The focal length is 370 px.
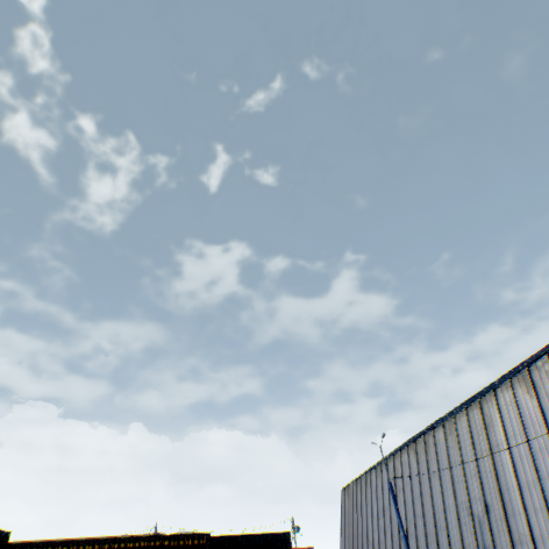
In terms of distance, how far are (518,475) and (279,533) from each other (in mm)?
15356

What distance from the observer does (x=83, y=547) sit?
2086 centimetres

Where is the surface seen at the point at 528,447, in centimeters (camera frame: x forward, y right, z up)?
(1922, 1225, -852)

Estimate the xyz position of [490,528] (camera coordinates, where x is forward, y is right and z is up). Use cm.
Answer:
(2052, 1127, -1356)

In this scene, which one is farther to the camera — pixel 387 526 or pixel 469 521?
pixel 387 526

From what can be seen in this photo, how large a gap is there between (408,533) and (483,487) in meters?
10.1

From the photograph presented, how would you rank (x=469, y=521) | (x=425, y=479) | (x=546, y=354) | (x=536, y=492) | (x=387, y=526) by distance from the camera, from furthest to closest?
1. (x=387, y=526)
2. (x=425, y=479)
3. (x=469, y=521)
4. (x=546, y=354)
5. (x=536, y=492)

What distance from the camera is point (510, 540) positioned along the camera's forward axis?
1900 centimetres

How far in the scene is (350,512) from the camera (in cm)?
4097

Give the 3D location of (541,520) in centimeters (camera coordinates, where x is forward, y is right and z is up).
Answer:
(1767, 1188, -1116)

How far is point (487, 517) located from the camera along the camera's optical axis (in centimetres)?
2088

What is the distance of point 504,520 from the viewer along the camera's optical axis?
19.6 meters

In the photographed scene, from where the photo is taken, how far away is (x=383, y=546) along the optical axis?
31938mm

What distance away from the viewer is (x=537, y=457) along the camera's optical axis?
61.1 feet

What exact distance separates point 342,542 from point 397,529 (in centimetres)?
1494

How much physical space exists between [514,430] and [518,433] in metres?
0.27

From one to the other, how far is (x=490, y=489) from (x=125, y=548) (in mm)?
21299

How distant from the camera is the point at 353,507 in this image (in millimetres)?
40508

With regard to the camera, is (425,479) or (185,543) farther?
(425,479)

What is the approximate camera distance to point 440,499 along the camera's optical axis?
83.6ft

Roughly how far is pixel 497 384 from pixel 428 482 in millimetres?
8686

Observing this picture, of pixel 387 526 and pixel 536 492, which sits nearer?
pixel 536 492

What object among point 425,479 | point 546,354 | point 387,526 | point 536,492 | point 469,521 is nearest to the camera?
point 536,492
